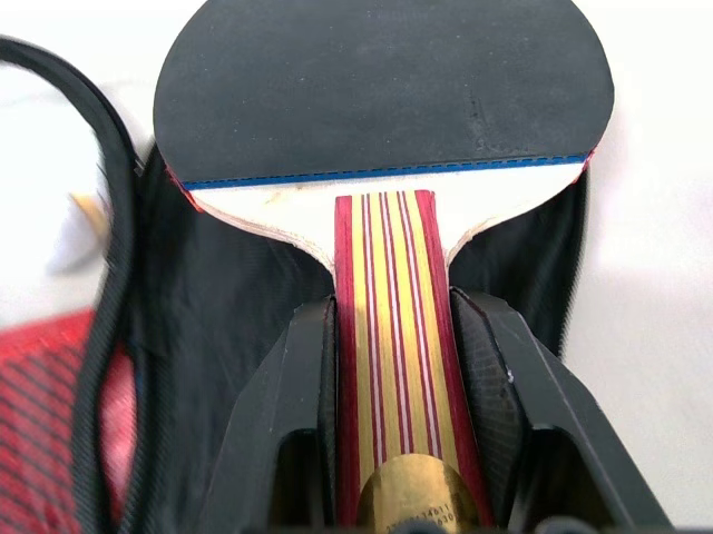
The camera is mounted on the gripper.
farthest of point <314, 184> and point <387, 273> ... point <314, 184>
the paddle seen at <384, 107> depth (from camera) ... 12.6 cm
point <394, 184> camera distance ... 11.6 cm
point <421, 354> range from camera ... 8.2 cm
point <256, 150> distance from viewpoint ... 12.3 cm
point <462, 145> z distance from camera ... 11.9 cm
